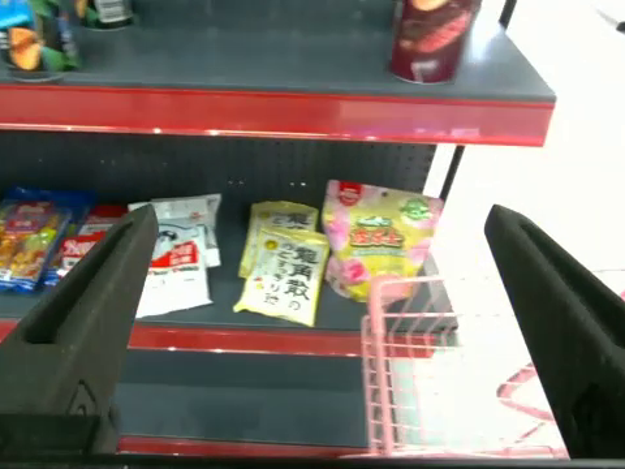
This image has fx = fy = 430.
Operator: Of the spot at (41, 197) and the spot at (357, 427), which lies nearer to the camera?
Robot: The spot at (41, 197) is closer to the camera.
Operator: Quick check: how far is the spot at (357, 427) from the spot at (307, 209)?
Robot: It comes to 0.530 m.
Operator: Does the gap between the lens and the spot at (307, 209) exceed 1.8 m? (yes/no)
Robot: no
